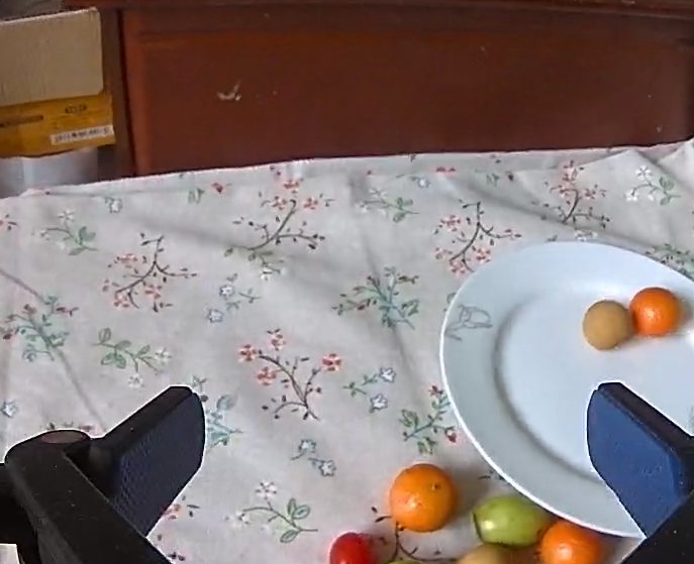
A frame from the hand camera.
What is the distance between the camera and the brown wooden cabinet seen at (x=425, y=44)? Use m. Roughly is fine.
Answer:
0.44
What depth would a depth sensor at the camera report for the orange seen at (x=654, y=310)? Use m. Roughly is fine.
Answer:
0.42
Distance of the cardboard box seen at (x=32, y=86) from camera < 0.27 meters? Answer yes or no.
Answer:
no
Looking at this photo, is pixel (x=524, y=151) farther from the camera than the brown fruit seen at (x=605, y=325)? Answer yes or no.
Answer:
yes
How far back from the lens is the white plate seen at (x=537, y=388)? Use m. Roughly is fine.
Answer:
0.40
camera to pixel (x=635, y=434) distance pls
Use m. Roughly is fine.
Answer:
0.12
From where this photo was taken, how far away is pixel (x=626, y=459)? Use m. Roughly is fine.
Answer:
0.12
